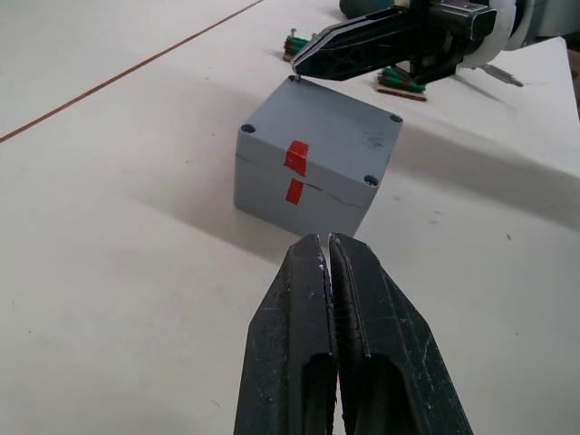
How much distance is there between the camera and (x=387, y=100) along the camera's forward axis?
33.5 centimetres

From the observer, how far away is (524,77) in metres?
0.436

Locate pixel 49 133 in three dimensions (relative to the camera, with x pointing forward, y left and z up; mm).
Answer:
(224, 154, 52)

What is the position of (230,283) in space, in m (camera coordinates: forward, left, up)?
(0.182, 0.031, -0.035)

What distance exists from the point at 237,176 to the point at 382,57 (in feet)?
0.374

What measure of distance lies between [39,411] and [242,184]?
13.2 centimetres

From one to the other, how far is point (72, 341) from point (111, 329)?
15mm

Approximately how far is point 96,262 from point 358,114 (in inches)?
6.35

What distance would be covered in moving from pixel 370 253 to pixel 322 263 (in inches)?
0.46

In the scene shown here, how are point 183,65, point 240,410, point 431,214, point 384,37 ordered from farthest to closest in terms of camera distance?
point 183,65, point 431,214, point 384,37, point 240,410

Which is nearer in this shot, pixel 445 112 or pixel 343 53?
pixel 343 53

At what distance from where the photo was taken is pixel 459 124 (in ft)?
1.090

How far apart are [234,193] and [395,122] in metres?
0.103

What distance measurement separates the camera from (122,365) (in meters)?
0.148

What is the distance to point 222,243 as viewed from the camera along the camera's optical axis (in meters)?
0.197

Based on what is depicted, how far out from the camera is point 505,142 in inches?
12.94

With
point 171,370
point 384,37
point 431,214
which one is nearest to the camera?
point 171,370

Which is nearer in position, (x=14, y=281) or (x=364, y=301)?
(x=364, y=301)

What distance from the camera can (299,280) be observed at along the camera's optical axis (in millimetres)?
72

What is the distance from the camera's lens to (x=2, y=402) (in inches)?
5.23

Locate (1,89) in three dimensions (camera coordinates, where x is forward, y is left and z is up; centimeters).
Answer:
(24.1, 19.9, 8.6)

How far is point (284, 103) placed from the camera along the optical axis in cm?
19.9

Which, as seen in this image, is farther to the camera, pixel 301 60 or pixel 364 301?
pixel 301 60
